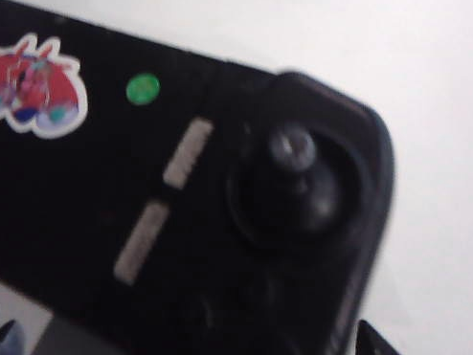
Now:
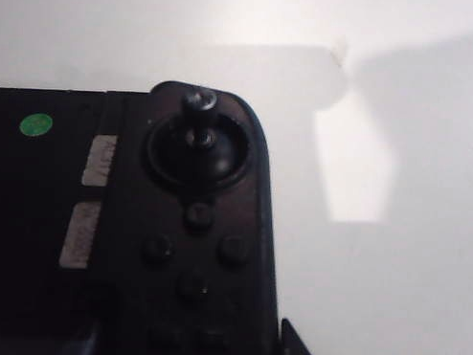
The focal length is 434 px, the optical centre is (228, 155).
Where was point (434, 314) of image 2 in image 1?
out of view
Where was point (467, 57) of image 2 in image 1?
out of view
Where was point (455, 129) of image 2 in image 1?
out of view
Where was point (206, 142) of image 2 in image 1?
moved
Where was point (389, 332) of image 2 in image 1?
out of view
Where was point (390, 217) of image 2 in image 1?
out of view
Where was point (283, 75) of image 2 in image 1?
out of view
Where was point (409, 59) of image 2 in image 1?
out of view
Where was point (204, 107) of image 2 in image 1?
moved
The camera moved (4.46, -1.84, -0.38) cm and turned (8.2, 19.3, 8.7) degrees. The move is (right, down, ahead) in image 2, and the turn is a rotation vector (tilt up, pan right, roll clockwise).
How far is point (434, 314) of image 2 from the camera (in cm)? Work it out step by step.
In image 1: out of view, so can't triangulate
Depth: about 14.0 cm
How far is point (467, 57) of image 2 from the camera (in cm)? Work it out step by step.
In image 1: out of view, so can't triangulate
Depth: about 20.2 cm
